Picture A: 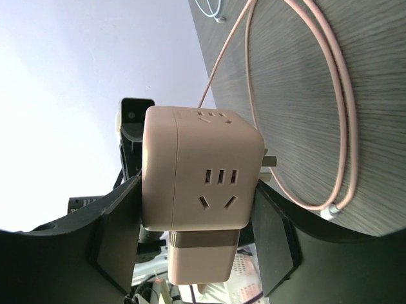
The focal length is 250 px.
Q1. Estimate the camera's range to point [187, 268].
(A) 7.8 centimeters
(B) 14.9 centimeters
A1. B

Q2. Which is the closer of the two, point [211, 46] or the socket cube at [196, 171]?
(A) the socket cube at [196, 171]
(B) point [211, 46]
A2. A

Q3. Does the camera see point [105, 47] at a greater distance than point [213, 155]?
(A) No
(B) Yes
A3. B

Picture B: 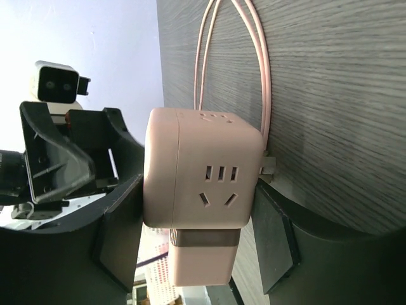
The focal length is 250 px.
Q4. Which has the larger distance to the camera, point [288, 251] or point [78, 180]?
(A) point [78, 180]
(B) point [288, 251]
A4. A

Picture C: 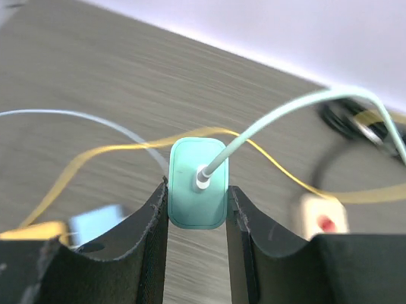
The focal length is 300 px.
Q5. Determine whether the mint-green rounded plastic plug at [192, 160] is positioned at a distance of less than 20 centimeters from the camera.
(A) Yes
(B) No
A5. A

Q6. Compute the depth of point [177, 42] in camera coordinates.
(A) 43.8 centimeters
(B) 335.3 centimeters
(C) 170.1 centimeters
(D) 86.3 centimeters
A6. A

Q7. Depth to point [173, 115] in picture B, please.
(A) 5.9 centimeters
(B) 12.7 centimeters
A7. B

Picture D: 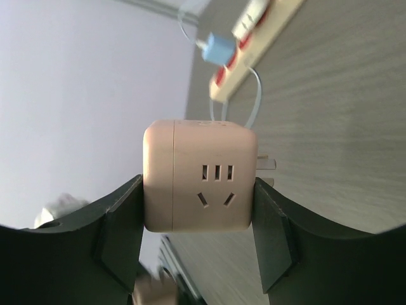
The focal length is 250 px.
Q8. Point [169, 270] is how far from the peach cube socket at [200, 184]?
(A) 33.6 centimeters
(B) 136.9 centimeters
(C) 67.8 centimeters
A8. C

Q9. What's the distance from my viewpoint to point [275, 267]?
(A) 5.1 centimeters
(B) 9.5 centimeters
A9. B

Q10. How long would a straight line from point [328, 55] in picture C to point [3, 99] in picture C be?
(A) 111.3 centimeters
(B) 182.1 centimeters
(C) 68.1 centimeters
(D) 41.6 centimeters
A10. D

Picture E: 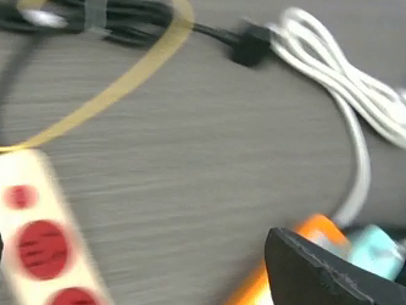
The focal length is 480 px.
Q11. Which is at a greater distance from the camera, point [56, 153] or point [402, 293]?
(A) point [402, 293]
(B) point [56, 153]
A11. B

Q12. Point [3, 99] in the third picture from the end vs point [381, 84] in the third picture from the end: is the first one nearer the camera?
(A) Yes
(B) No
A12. A

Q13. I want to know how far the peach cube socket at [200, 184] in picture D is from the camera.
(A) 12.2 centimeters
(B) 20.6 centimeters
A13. A

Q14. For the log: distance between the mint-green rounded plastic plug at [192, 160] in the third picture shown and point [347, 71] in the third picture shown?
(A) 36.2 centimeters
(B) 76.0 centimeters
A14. A

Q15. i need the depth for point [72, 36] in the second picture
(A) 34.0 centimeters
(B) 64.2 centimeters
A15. B

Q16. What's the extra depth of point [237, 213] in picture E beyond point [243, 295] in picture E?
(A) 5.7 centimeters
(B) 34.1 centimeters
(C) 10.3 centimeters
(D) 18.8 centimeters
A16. A

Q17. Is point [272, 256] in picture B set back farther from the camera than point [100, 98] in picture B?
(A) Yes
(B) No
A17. B

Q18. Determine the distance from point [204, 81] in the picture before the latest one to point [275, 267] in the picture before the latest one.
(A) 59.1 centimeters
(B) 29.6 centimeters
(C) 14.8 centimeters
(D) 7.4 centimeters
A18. A

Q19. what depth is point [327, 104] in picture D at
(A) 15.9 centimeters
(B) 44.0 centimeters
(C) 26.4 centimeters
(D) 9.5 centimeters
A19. C

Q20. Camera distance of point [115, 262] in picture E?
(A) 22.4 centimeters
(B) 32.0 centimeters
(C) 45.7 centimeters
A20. B

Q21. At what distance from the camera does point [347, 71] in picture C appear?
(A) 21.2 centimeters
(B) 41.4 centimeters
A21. B

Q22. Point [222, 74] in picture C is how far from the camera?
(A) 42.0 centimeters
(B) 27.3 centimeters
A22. A

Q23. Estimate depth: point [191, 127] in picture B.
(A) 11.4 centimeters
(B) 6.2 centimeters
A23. A

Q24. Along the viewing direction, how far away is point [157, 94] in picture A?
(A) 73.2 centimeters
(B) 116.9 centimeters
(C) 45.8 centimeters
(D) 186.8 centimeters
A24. A

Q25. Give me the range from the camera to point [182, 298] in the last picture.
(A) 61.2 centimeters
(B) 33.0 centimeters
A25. B

